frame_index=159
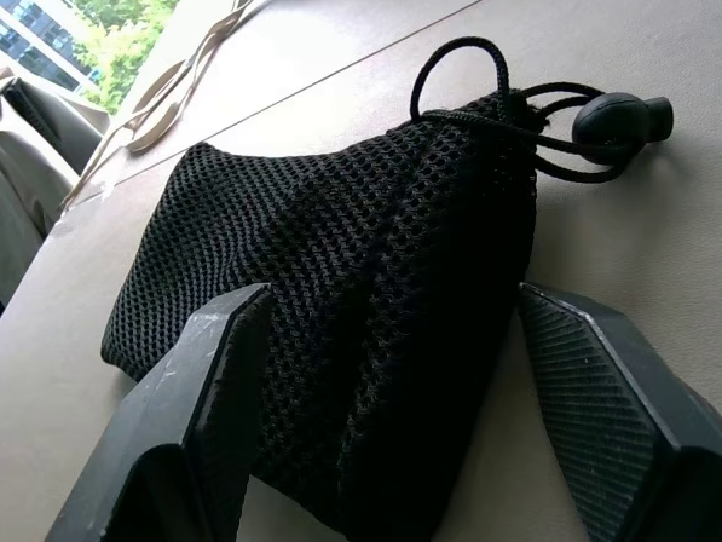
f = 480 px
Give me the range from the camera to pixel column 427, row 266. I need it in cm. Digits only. 9.6
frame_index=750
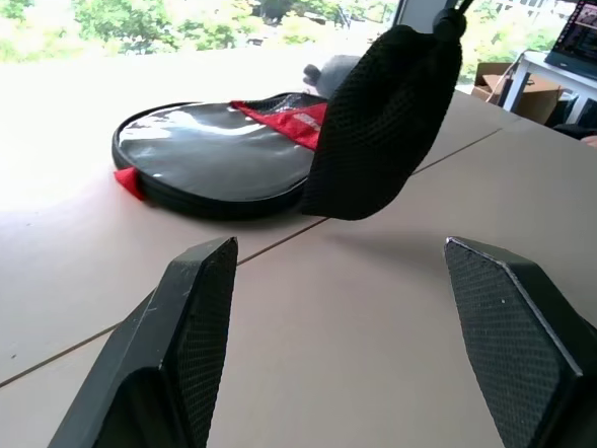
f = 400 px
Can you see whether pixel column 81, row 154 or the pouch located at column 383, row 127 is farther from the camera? pixel column 81, row 154
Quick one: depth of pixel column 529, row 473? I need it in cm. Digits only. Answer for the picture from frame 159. 8.6
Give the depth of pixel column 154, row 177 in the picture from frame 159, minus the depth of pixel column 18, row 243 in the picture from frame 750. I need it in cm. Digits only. 5.5
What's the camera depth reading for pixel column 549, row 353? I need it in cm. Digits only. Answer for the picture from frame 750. 6.1
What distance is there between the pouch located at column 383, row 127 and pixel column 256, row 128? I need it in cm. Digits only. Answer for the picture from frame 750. 19.2
